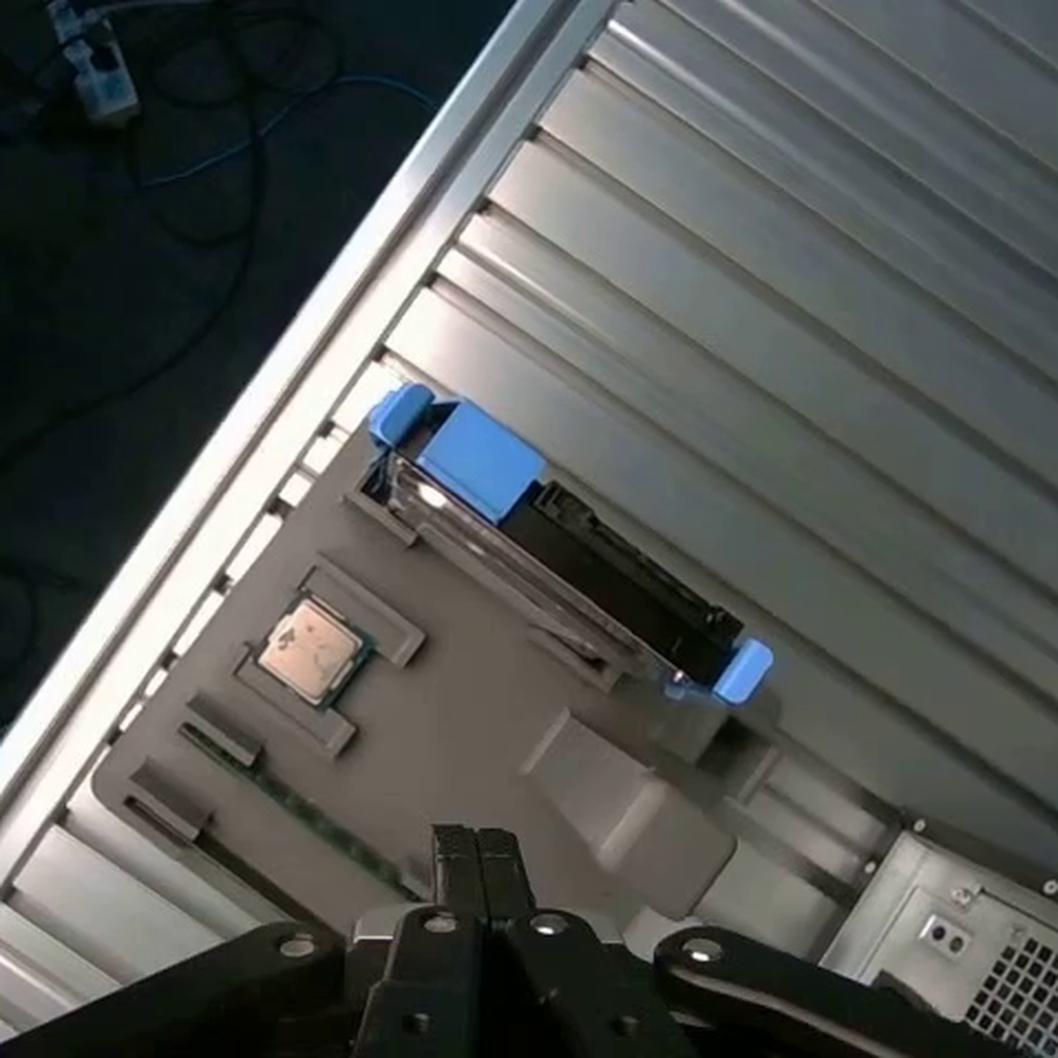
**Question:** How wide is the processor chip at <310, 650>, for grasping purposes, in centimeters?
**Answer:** around 3.5 centimeters

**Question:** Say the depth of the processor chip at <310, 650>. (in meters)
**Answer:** around 0.351 meters

